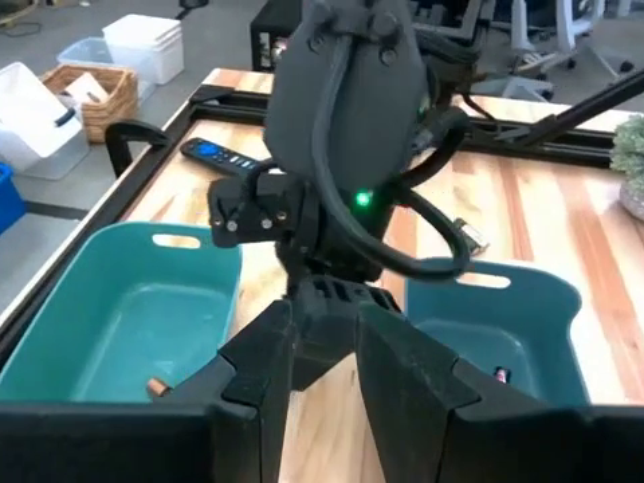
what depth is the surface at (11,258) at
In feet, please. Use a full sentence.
The surface at (11,258) is at a depth of 5.3 feet.

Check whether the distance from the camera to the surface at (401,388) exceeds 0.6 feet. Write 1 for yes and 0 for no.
0

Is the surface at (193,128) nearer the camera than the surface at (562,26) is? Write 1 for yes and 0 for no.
1

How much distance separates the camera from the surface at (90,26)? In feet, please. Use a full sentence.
The depth of the surface at (90,26) is 11.0 feet.

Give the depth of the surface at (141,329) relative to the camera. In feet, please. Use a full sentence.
Along the camera's viewing axis, the surface at (141,329) is 1.3 feet out.

